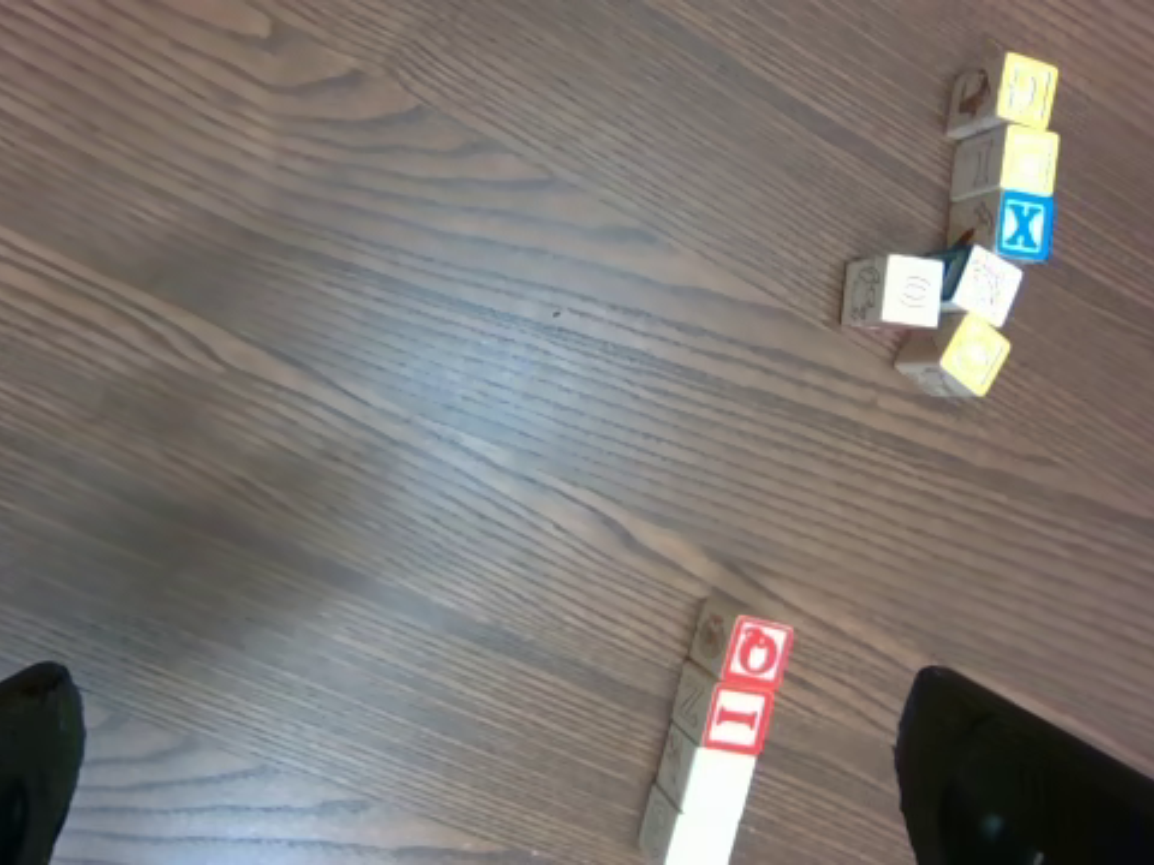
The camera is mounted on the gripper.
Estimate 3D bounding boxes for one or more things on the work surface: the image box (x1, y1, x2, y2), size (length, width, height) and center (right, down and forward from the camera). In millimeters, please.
1. white block: [656, 726, 757, 819], [32, 29, 30], [57, 155, 368] mm
2. white block: [673, 661, 774, 754], [33, 30, 30], [65, 126, 370] mm
3. white block: [841, 255, 945, 329], [31, 31, 31], [145, -65, 387] mm
4. white block: [947, 53, 1058, 139], [32, 31, 32], [202, -159, 403] mm
5. yellow letter block: [952, 125, 1060, 202], [31, 29, 32], [205, -128, 405] mm
6. yellow letter block: [894, 312, 1010, 396], [35, 34, 31], [176, -37, 400] mm

